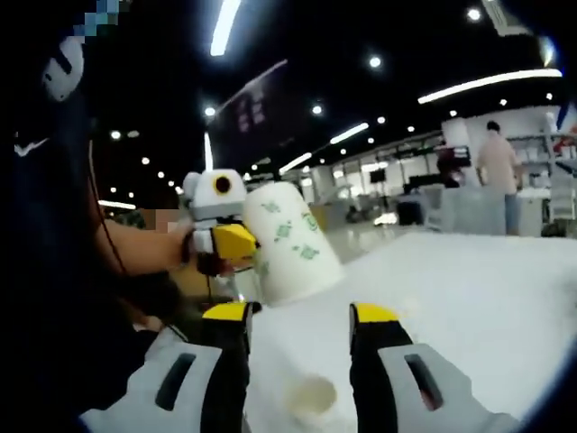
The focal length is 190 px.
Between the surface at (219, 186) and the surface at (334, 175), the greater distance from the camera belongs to the surface at (334, 175).
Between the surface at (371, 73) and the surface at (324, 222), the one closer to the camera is the surface at (371, 73).
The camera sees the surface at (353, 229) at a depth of 5.17 m.
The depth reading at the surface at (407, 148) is 4.93 m.
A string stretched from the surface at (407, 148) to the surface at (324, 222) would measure 3.55 m.
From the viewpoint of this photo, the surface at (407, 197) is 3.93 m away.
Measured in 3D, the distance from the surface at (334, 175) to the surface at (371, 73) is 4.05 m.
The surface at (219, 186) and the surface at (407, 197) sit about 4.59 m from each other.
